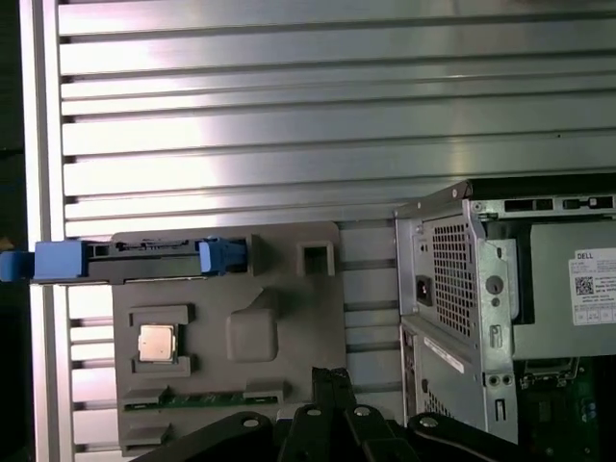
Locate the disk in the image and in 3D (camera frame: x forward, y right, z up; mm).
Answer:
(145,248), at (214, -92, -8)

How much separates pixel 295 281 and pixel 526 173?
252 millimetres

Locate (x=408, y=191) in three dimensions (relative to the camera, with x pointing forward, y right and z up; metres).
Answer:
(0.373, 0.098, 0.043)

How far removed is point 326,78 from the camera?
0.375 metres

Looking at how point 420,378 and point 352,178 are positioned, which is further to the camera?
point 352,178

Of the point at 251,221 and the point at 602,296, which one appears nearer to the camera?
the point at 602,296

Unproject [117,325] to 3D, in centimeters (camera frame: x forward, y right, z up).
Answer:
(35.7, -17.9, -8.5)

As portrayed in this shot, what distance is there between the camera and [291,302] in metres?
0.362

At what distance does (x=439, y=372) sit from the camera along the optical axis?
0.858ft

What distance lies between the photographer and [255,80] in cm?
37.4

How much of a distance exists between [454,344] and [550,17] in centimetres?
35.1

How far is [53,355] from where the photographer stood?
14.36 inches

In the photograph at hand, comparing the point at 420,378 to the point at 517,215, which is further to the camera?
the point at 420,378

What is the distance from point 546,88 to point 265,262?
0.330 m

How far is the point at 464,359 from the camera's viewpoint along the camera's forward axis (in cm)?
21.9

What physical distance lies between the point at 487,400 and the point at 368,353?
17.8 centimetres

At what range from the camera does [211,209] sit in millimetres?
370

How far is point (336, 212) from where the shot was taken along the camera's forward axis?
14.62 inches
